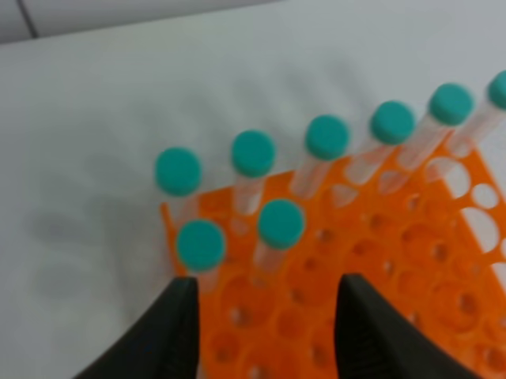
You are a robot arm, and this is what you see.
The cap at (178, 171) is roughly 2 centimeters across.
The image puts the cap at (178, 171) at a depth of 20 centimeters.
